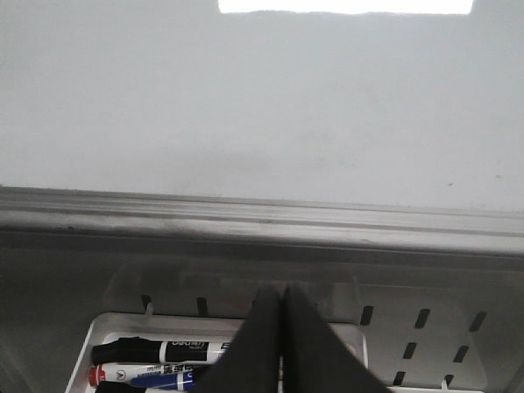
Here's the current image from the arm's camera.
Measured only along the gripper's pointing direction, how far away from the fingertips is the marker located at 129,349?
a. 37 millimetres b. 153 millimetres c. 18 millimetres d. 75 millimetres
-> b
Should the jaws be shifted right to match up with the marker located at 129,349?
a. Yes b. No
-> b
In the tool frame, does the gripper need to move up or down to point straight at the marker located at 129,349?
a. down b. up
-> a
